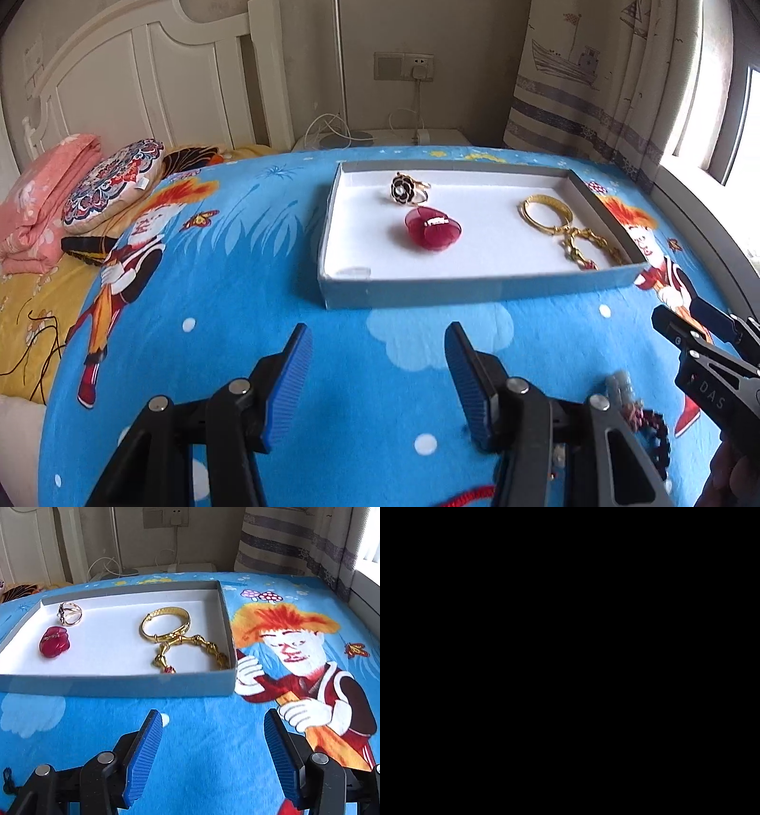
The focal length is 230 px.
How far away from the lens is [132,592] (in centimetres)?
30.0

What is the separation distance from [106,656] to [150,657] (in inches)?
1.98

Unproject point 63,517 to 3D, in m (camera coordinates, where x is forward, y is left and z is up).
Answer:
(0.629, 0.502, 0.541)

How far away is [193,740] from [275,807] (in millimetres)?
77

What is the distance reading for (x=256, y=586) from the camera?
0.345 meters

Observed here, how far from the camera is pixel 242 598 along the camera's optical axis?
30.9cm

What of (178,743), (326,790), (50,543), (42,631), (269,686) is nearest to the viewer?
(326,790)

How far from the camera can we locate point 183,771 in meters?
0.142

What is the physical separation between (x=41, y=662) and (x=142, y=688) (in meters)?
0.154

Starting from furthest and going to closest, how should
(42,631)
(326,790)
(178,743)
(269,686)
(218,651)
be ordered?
(42,631), (218,651), (269,686), (178,743), (326,790)

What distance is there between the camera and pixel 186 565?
0.821 meters

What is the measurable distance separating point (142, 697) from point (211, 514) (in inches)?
31.01

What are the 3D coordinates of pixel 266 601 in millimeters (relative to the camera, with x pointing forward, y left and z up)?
(306, -110, 87)

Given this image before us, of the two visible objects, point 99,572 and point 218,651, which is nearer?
point 218,651

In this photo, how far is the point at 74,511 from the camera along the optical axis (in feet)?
2.091

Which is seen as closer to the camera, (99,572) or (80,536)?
(80,536)

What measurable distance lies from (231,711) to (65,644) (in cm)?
19.7

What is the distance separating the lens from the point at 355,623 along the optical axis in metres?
0.261

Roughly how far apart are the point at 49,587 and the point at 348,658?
3.317 ft

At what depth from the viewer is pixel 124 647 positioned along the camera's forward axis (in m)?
0.239

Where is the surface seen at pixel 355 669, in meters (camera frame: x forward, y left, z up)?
(0.196, -0.179, -0.010)

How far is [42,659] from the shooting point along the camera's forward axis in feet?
0.772

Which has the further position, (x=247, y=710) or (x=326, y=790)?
(x=247, y=710)
